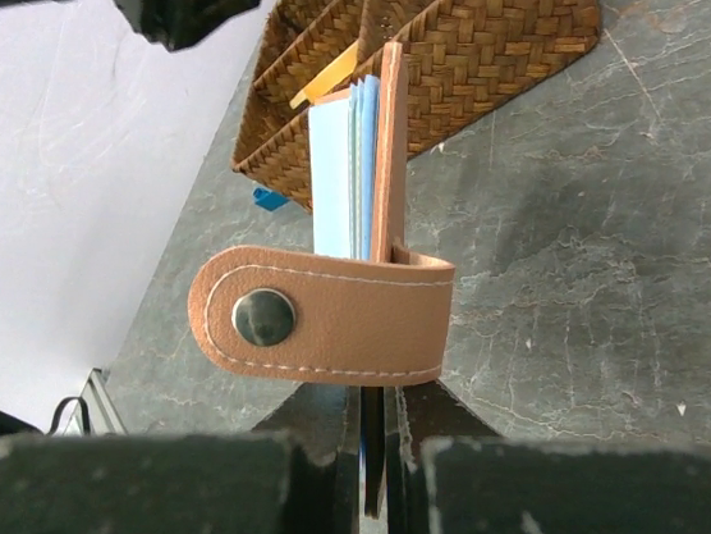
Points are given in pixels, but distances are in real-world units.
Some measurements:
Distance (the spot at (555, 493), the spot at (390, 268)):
2.3 inches
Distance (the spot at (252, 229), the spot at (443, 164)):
10.2 inches
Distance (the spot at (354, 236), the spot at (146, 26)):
11.6 inches
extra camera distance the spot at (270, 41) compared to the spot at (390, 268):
15.8 inches
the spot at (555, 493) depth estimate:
1.2 inches
